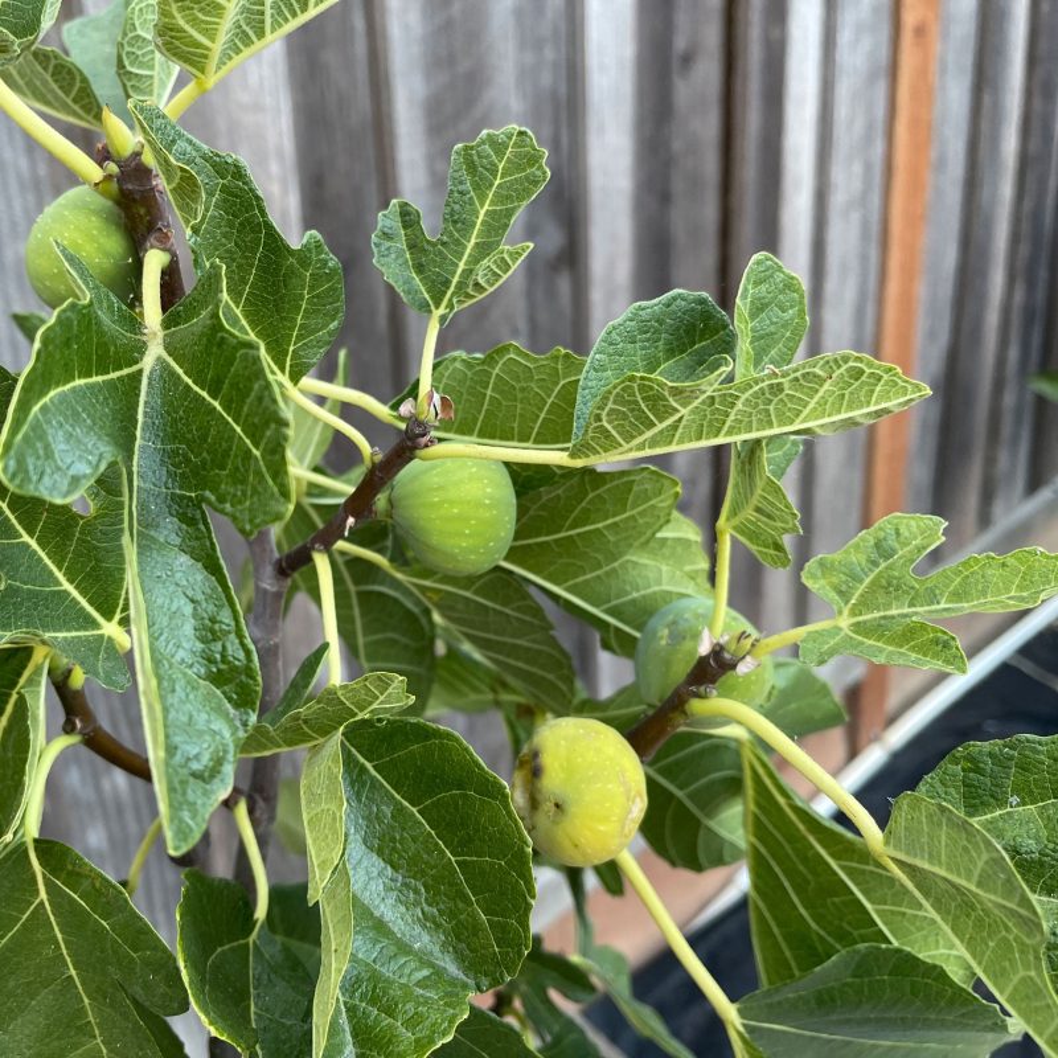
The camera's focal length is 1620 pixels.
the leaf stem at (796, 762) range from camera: 17.4 inches
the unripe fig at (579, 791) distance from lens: 18.0 inches
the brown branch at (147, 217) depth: 16.3 inches
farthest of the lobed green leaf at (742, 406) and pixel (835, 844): pixel (835, 844)
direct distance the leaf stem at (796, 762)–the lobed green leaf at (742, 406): 4.3 inches
